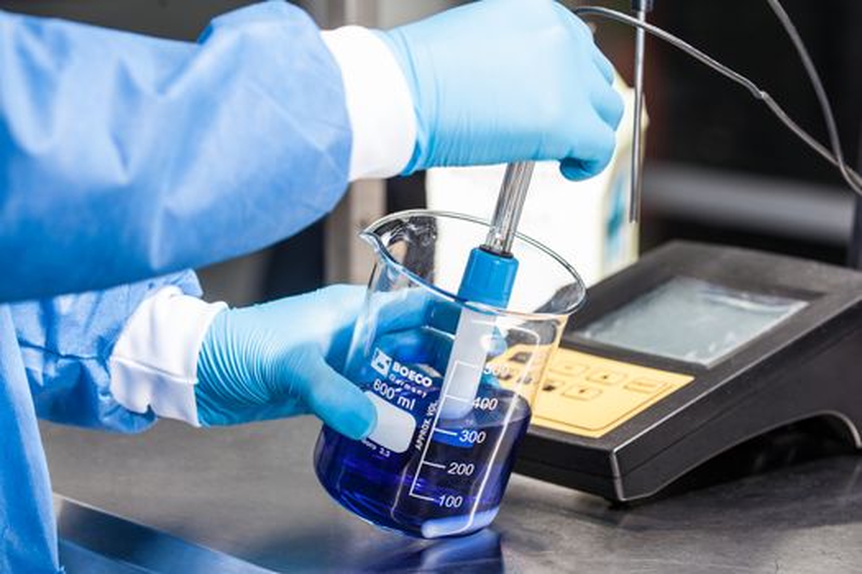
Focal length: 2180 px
I'm wondering whether the glass beaker at (409, 378) is less wide than 0.1 m. Answer: yes
Length of the straight line joining the metal stand rod at (637, 118) and the ph probe at (486, 291)? Reply in plain English. Answer: approx 0.103 m
The glass beaker at (409, 378): how long? Reply in plain English. Answer: That's around 0.130 m.
How far away from the viewer does the blue nitrile glove at (284, 363) sit? Reply in plain English. Answer: Its depth is about 0.953 m.
